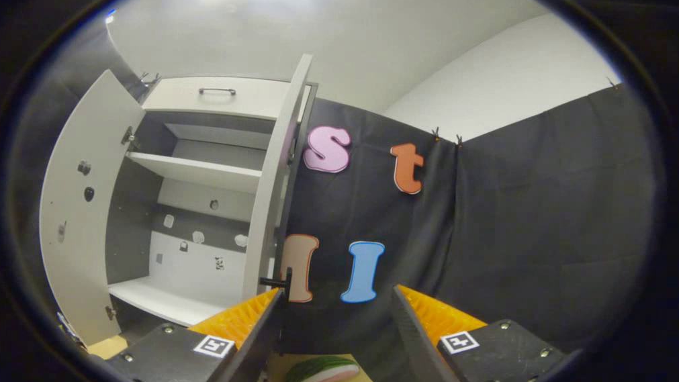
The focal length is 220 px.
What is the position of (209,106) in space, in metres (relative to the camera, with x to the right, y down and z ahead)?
(-0.330, -0.252, 0.444)

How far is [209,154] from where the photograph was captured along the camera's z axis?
0.680 m

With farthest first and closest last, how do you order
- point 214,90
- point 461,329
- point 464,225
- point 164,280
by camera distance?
point 464,225 > point 164,280 > point 214,90 > point 461,329

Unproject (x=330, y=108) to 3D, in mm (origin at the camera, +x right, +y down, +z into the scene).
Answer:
(-38, -430, 923)

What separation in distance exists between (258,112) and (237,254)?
1.819ft

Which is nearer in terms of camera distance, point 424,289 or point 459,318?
point 459,318

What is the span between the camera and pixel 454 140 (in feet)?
3.667

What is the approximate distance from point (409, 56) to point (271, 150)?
5.657 feet

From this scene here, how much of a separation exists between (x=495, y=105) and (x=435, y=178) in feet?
1.990

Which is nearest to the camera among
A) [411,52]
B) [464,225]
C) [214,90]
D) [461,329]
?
[461,329]

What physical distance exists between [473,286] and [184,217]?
1.172 meters

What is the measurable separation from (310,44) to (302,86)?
1552mm

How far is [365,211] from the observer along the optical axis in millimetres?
858

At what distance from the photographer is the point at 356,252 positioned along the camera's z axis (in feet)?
2.728

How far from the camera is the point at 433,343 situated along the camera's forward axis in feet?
0.225

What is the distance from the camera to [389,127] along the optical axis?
0.972 metres

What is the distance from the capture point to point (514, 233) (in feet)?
1.920

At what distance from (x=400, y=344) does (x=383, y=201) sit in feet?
2.780

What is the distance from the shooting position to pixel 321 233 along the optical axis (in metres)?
0.812

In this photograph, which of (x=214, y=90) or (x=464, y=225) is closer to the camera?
(x=214, y=90)

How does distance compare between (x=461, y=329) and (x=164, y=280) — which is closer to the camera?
(x=461, y=329)

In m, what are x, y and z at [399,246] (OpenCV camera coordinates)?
(0.263, 0.271, 0.877)

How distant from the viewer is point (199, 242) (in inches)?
25.62
